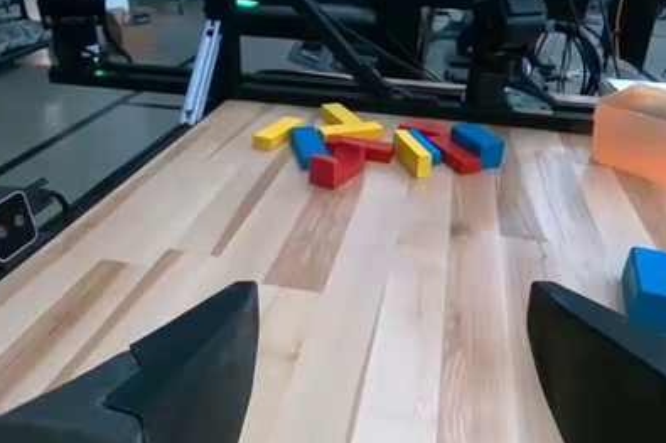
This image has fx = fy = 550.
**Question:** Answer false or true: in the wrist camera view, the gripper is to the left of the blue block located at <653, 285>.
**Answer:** true

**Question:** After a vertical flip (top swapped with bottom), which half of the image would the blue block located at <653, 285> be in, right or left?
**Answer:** right

